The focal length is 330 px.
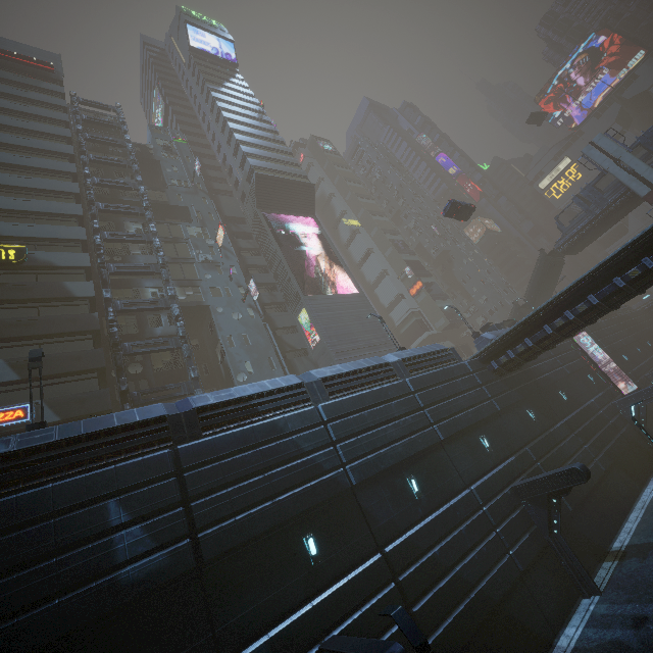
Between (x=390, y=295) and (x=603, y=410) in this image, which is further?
(x=390, y=295)

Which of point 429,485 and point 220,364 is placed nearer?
point 429,485

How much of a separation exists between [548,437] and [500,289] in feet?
180

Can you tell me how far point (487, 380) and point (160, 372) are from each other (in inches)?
978

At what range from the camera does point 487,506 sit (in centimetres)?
1538

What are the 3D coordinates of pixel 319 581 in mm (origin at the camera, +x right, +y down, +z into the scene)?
(-220, 8430, 10812)

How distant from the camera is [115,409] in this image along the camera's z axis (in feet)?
73.7

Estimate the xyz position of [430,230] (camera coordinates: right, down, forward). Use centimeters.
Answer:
(2391, -2226, 7538)

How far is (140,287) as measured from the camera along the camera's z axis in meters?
29.2

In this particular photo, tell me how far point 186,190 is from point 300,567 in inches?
1654

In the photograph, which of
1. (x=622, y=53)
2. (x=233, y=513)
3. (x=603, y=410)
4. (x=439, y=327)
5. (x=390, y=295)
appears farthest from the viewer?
(x=622, y=53)

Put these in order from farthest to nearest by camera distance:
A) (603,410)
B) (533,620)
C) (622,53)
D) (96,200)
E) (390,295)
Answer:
(622,53) → (390,295) → (96,200) → (603,410) → (533,620)

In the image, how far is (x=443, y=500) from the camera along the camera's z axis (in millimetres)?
14758

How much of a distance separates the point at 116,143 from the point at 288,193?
20098 mm

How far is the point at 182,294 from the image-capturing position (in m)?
30.8

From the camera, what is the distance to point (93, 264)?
27750 millimetres

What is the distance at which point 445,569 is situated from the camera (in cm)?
1266

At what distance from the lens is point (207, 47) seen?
58.6 metres

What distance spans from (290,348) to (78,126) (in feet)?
110

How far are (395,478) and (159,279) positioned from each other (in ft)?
89.1

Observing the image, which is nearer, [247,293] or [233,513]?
[233,513]

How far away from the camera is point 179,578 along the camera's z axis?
9266 millimetres

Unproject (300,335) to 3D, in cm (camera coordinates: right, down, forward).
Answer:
(-288, 96, 3612)
